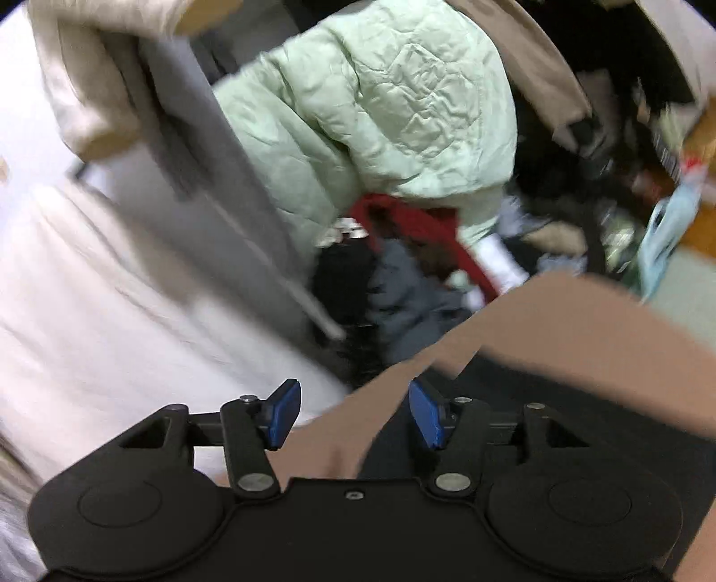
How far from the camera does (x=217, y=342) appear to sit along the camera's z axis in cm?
51.3

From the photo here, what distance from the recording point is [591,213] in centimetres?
61.7

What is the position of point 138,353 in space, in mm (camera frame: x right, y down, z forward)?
(-331, 74, 429)

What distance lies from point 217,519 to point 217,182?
1.440 ft

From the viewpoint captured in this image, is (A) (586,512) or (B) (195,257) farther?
(B) (195,257)

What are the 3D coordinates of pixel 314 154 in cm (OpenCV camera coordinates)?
(-6.3, -23.4, 48.0)

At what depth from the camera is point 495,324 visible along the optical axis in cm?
29.4

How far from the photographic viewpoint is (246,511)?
48 mm

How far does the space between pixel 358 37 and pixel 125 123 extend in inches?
13.52

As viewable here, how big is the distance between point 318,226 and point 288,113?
0.668ft

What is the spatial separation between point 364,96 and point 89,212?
490 mm

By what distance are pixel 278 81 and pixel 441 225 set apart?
1.183 ft

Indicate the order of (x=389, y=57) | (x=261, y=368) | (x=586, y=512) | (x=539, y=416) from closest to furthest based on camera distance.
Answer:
(x=586, y=512) < (x=539, y=416) < (x=389, y=57) < (x=261, y=368)

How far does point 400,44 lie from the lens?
1.258 feet

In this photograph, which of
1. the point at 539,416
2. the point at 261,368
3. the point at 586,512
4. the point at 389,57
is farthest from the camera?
the point at 261,368

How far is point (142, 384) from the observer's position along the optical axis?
1.426 ft

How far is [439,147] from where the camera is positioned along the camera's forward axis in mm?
491

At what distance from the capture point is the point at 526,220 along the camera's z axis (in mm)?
725

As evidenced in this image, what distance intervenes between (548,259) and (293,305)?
22.24 inches

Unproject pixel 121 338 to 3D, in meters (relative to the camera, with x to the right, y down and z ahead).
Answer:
(-0.357, 0.052, 0.420)

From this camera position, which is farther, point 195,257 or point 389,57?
point 195,257

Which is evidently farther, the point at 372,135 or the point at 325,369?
the point at 325,369

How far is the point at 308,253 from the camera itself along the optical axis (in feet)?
1.88
